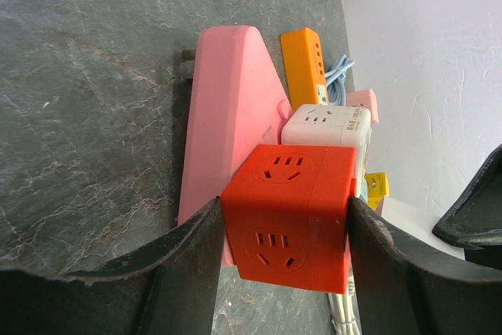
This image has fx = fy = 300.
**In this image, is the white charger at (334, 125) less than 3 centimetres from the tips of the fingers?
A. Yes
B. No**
B

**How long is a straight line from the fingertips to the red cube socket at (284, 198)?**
1.7 centimetres

